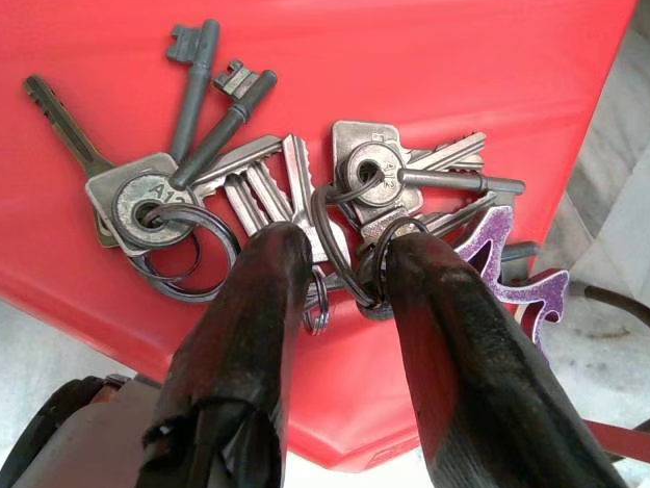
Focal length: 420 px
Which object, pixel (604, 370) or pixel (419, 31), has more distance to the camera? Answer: Of pixel (604, 370) and pixel (419, 31), the more remote from the camera is pixel (604, 370).
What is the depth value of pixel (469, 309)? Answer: The range from the camera to pixel (469, 309) is 6.3 cm.
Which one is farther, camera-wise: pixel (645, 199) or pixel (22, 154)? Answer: As for pixel (645, 199) and pixel (22, 154), the farther away is pixel (645, 199).
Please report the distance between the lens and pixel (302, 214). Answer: The distance from the camera to pixel (302, 214) is 11.7 cm.
